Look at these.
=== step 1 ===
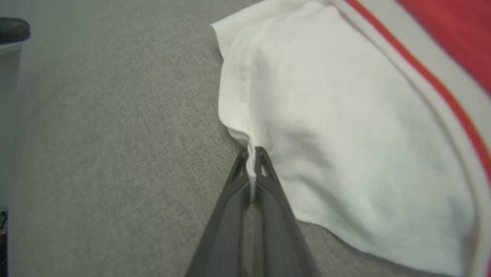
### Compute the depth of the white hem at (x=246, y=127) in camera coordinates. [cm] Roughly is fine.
10cm

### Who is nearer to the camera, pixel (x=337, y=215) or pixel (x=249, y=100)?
Pixel (x=337, y=215)

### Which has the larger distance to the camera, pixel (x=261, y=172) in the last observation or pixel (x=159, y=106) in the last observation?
Pixel (x=159, y=106) in the last observation

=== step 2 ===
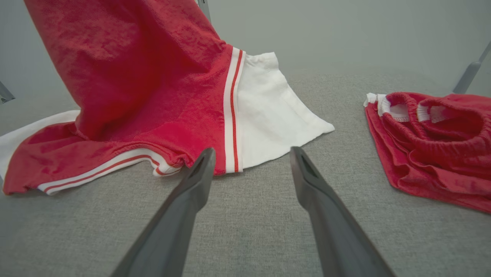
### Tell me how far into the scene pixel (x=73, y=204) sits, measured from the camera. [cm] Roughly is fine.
19cm

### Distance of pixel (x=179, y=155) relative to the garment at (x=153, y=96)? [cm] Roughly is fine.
10cm

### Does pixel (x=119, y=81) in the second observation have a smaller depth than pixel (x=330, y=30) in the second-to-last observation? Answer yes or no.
No

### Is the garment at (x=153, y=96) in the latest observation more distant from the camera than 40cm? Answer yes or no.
No

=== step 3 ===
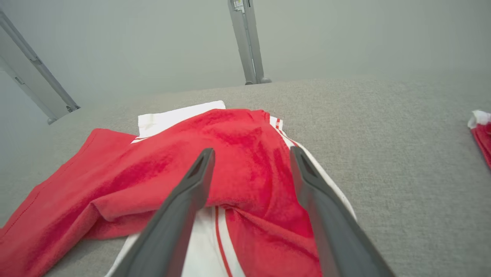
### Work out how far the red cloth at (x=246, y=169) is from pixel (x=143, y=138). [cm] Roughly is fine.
16cm

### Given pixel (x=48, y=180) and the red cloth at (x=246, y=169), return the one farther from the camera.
Pixel (x=48, y=180)

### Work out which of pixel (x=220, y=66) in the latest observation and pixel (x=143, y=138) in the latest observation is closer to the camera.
Pixel (x=143, y=138) in the latest observation

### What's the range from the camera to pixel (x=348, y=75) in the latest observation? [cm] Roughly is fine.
64cm

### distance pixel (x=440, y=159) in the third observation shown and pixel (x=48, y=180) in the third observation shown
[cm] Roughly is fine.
49cm

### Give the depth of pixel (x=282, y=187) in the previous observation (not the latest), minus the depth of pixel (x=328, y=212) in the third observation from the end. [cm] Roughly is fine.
10cm

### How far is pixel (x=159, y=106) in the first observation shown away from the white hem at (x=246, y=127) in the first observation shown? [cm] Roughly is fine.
7cm

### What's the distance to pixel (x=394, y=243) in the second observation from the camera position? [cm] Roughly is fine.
14cm

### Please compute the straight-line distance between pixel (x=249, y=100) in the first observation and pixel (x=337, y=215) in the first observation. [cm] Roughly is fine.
7cm

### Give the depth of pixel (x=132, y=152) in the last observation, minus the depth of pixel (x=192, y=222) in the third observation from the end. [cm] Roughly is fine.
14cm

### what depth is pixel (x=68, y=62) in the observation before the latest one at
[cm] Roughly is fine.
18cm

